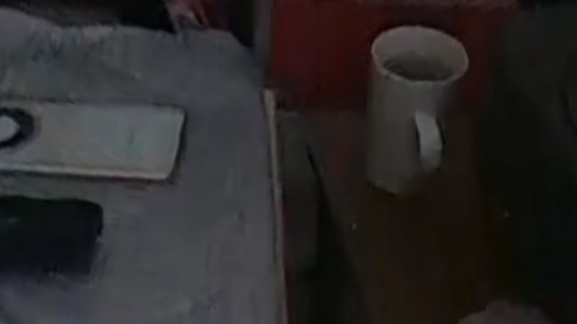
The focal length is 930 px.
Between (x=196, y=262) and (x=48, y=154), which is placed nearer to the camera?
(x=196, y=262)

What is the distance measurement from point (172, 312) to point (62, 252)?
0.240 feet

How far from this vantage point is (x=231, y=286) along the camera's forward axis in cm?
54.8

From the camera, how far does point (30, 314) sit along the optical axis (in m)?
0.514

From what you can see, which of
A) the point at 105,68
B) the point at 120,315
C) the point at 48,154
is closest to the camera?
the point at 120,315

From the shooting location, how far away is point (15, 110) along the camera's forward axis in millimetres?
648

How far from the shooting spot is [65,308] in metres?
0.525

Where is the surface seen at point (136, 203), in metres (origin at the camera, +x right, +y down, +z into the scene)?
(-0.096, 0.026, 0.588)

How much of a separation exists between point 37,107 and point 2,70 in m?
0.035

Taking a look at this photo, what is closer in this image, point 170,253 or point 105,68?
point 170,253

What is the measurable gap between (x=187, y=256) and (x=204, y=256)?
0.43 inches

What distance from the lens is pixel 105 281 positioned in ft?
1.774

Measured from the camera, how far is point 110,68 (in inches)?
29.25

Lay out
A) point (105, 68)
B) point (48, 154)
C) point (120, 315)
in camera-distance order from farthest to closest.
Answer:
point (105, 68) > point (48, 154) > point (120, 315)

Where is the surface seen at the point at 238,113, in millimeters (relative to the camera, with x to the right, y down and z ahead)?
(-40, -40, 759)

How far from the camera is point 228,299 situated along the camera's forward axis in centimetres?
54.2

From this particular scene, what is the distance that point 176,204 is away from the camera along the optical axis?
0.599 meters

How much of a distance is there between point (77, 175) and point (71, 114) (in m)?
0.059

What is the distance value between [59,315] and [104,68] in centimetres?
27.7

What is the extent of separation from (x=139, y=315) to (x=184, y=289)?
1.19 inches

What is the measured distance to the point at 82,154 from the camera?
621mm

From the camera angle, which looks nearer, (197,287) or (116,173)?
(197,287)

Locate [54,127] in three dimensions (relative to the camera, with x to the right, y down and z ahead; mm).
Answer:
(-157, -23, 628)
